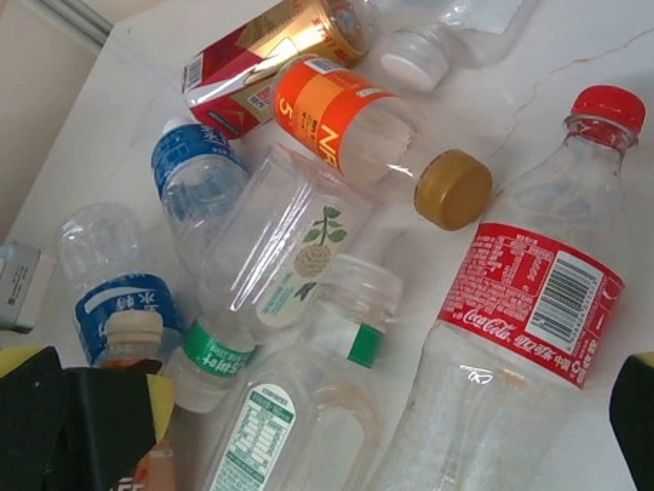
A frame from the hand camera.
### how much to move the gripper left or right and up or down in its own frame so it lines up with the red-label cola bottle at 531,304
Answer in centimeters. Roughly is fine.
It's 7 cm right and 6 cm down.

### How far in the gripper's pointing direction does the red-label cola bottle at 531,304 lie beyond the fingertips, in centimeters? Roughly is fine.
Around 10 cm forward.

